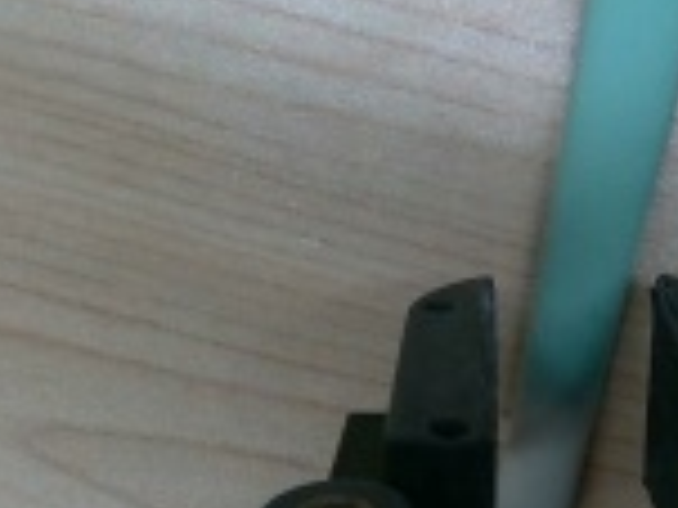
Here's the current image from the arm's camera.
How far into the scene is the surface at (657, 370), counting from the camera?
0.087m from the camera.
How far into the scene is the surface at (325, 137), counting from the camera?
0.117m from the camera.
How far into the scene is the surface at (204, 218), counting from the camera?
0.120m from the camera.
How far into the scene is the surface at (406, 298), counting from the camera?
0.117m from the camera.
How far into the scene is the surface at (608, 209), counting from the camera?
0.107m from the camera.
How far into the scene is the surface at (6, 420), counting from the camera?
0.127m from the camera.
